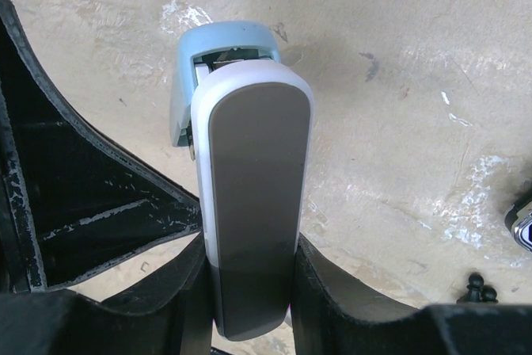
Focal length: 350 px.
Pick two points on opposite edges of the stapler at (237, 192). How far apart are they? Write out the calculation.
Actual span ≈ 10.2 cm
Endpoints: (230, 339), (246, 22)
Apparent span = √((246 − 230)² + (339 − 22)²) = 317 px
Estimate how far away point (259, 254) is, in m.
0.11
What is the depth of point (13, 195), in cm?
10.9
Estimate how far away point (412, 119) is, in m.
0.25
